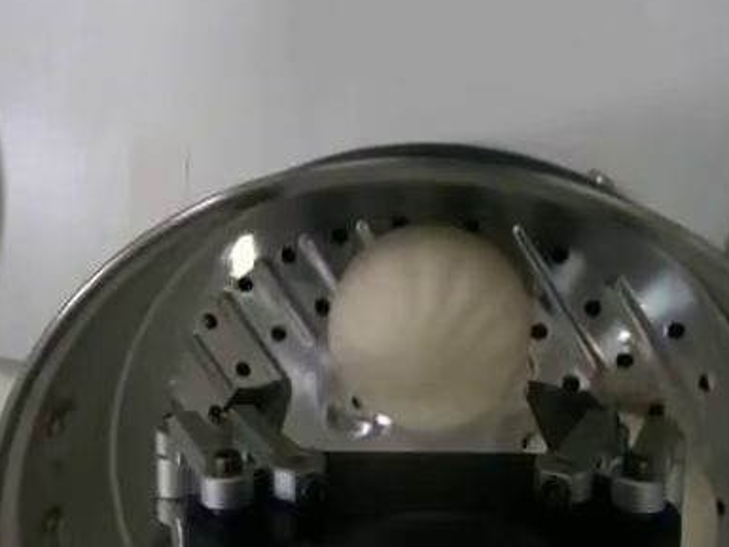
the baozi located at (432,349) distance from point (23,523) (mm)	159
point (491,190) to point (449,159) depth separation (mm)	60
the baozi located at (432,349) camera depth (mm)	207
